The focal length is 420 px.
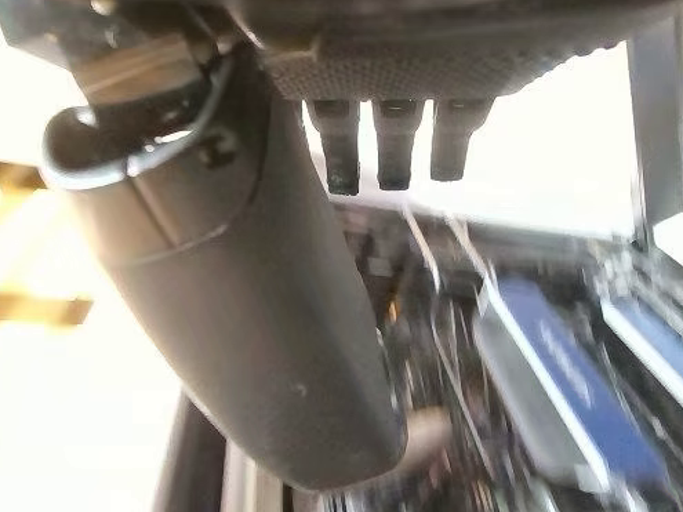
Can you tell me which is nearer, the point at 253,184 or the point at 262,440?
the point at 253,184

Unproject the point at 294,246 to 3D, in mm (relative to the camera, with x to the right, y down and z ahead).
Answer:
(-7, -2, 65)

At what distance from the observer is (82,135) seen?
5.7 centimetres

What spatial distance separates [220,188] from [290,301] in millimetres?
22

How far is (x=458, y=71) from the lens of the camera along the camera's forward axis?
0.07 meters

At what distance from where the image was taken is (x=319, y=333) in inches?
2.96

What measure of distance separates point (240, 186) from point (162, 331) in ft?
0.10

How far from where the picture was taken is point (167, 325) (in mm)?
67

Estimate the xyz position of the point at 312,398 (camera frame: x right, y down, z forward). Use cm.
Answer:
(-0.6, 2.8, 8.3)

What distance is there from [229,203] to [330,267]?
24 mm

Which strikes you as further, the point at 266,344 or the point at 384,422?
the point at 384,422

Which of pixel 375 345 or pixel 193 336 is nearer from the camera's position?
pixel 193 336

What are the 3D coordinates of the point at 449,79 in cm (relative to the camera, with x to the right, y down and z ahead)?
(1.8, -2.9, 6.9)

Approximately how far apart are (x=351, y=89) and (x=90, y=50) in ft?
0.13

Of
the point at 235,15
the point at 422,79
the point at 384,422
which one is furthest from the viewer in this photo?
the point at 384,422

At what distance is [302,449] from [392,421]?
0.03 meters

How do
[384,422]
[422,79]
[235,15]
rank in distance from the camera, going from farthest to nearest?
1. [384,422]
2. [422,79]
3. [235,15]

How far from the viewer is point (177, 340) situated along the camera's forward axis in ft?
0.23

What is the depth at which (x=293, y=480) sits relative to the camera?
101mm

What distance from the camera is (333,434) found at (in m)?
0.09

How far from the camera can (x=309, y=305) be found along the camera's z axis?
0.07 m

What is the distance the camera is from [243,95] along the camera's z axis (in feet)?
0.18
